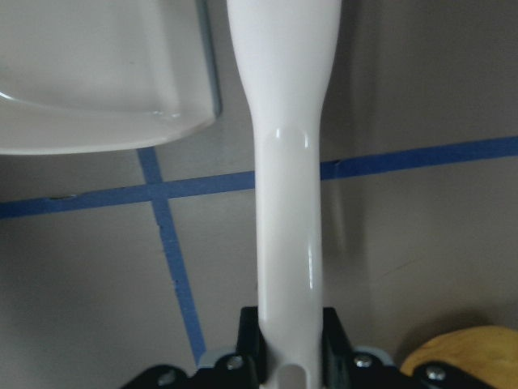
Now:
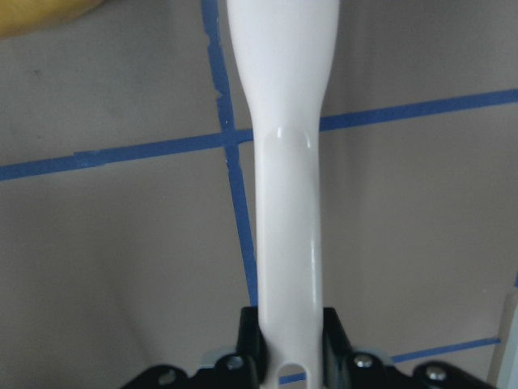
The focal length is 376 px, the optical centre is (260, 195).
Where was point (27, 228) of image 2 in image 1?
out of view
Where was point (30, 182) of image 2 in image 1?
out of view
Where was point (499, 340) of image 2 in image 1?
out of view
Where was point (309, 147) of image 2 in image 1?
moved
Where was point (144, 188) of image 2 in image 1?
out of view
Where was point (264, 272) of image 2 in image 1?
moved
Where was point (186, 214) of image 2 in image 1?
out of view
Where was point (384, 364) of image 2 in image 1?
on the gripper
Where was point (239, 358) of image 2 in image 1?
on the gripper
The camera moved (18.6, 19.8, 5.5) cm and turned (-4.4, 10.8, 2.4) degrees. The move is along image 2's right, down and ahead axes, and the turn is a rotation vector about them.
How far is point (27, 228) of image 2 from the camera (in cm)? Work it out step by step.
In image 1: out of view, so can't triangulate
Estimated depth: about 26.2 cm
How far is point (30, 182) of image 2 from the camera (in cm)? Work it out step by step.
In image 1: out of view, so can't triangulate
Estimated depth: about 24.9 cm
